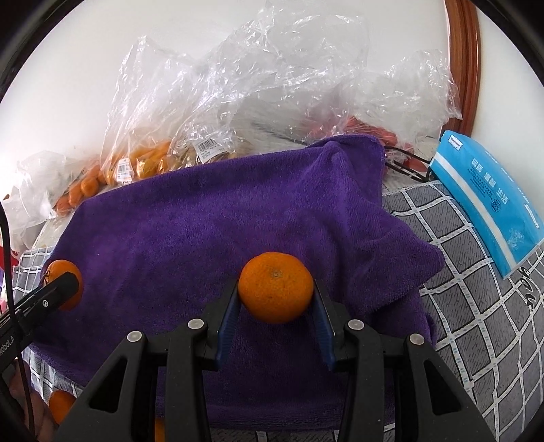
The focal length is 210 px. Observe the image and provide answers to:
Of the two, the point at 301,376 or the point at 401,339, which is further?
the point at 301,376

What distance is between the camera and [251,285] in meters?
0.102

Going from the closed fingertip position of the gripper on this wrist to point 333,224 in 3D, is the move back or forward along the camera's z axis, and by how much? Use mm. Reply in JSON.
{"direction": "forward", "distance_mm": 26}

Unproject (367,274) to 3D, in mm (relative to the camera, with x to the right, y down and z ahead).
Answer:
(52, 24, 109)

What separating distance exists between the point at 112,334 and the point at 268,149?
24.3cm

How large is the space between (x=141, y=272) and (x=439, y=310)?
0.755ft

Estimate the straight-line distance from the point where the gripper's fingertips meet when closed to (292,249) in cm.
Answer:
3.5

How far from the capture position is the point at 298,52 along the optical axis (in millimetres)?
136

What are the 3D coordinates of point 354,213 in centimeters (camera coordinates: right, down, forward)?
(5.5, -1.3, 13.8)

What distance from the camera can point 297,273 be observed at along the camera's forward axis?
0.104 metres

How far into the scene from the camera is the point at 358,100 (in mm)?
246

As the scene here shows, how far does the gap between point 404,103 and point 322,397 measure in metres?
0.357

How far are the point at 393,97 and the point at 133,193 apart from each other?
0.374 metres

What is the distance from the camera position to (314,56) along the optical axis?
0.453 feet

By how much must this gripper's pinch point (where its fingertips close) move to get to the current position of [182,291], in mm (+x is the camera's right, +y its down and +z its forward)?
(-69, 7, 8)

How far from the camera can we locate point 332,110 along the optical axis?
7.68 inches

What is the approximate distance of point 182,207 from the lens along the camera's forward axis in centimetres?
20.3

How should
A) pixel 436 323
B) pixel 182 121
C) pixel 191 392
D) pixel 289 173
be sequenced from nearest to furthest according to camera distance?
1. pixel 191 392
2. pixel 436 323
3. pixel 289 173
4. pixel 182 121

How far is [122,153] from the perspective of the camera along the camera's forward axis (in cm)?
25.7

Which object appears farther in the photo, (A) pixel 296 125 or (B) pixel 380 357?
(A) pixel 296 125

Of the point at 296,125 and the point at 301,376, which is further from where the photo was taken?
the point at 296,125

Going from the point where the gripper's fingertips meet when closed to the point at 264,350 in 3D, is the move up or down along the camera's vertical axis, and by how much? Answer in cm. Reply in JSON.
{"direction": "down", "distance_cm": 3.1}

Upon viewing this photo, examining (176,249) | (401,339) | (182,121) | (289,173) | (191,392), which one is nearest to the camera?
(191,392)

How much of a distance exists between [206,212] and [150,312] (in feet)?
0.348

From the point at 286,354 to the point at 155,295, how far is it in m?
0.105

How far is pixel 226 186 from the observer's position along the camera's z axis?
0.204 meters

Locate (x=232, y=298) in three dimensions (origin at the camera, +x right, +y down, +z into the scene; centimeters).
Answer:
(-2.1, 3.3, 9.8)
